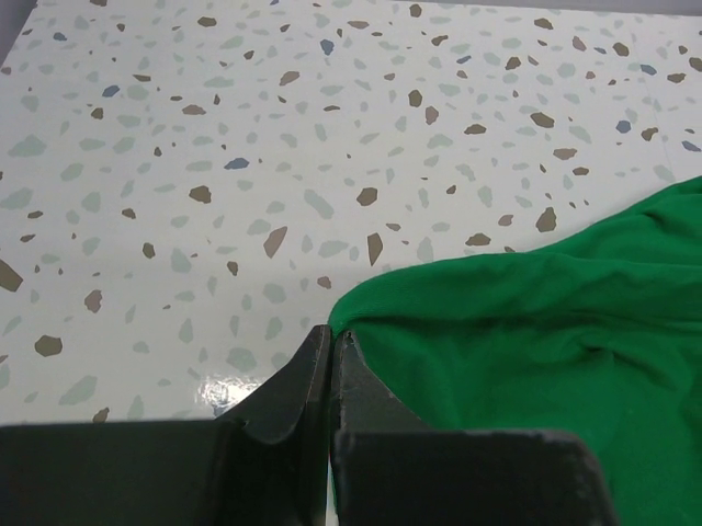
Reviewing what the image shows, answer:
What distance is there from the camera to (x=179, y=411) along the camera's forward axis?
0.876 feet

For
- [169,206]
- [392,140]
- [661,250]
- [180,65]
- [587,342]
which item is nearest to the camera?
[587,342]

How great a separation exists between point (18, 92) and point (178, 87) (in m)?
0.140

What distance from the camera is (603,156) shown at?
355 millimetres

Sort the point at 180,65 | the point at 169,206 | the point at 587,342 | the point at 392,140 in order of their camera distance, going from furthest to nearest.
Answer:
1. the point at 180,65
2. the point at 392,140
3. the point at 169,206
4. the point at 587,342

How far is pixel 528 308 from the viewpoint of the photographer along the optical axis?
255 mm

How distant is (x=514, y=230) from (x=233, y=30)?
0.326 m

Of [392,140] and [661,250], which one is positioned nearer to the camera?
[661,250]

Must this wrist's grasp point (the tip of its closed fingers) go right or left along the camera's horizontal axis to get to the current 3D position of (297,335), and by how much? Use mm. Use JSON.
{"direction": "left", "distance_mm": 32}

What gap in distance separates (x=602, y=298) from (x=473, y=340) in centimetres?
8.3

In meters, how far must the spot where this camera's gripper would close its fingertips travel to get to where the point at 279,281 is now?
0.164

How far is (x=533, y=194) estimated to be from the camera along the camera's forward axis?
0.338 m

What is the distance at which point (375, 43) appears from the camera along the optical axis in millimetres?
406

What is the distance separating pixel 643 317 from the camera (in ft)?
0.871

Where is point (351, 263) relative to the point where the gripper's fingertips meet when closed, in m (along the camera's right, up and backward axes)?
(0.003, 0.027, -0.163)

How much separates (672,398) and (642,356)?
1.19 inches

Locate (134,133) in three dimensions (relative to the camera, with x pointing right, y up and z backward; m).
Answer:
(-0.189, 0.113, -0.357)

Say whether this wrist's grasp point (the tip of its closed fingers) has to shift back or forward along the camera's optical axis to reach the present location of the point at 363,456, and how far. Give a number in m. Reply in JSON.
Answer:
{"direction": "back", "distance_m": 0.116}

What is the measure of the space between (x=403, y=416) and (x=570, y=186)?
324 mm

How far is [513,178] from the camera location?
13.53 inches

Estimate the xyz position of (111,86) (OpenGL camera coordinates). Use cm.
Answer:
(-22.1, 16.2, -37.9)

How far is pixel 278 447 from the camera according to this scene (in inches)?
1.65

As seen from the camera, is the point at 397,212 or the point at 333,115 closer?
the point at 397,212

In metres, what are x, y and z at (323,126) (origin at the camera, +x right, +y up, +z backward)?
(-0.030, 0.119, -0.363)

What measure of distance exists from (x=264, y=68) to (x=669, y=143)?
0.361m

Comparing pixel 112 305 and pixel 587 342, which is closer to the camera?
pixel 587 342

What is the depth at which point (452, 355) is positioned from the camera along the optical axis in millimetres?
253
